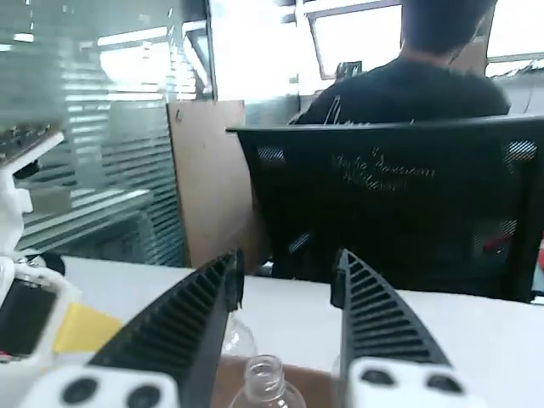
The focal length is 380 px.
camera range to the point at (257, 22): 1461 mm.
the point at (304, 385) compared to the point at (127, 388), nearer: The point at (127, 388).
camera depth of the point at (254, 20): 1445 mm.
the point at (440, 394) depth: 71 mm.
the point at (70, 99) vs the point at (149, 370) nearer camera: The point at (149, 370).
